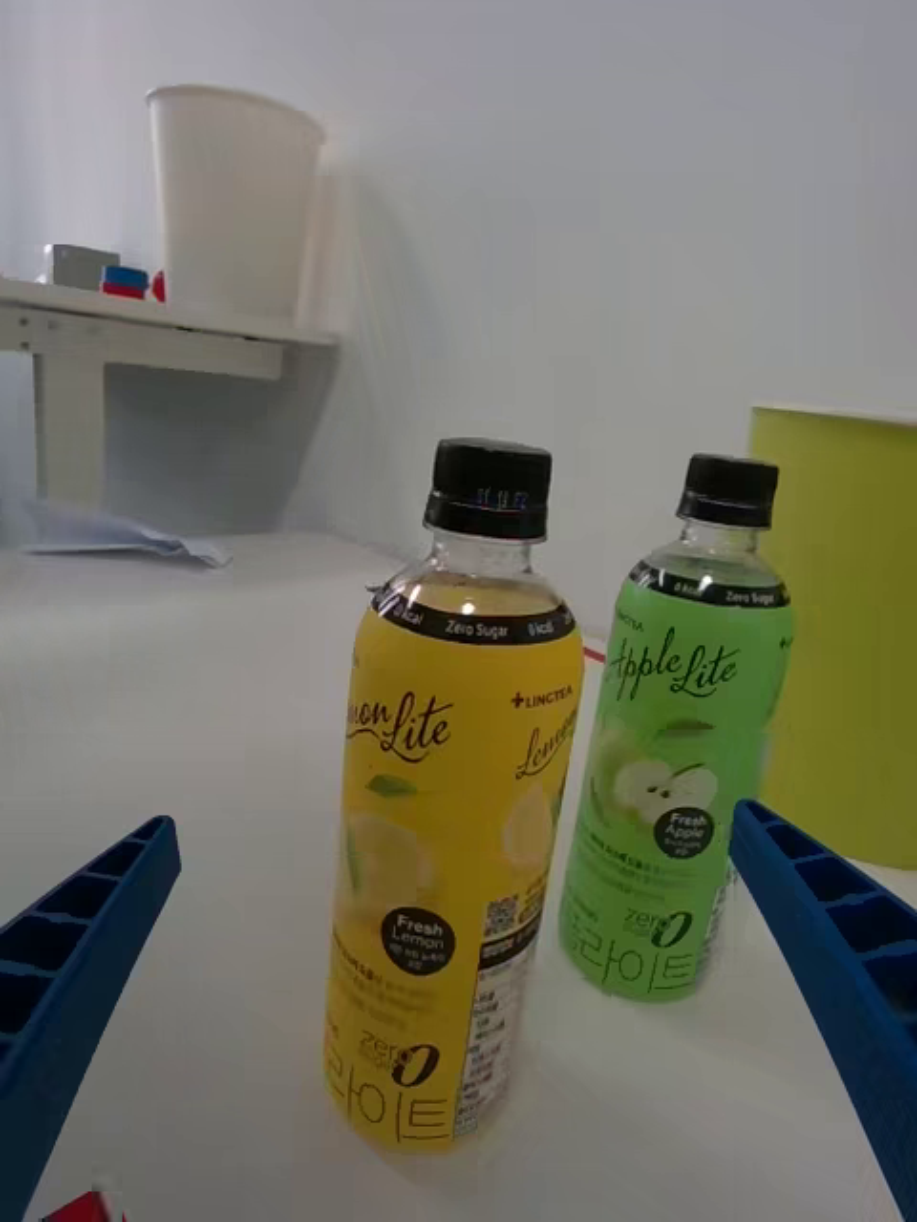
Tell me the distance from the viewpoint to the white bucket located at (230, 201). It's 88.4 cm away.
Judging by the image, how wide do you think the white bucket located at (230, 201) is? It measures about 18.9 cm.
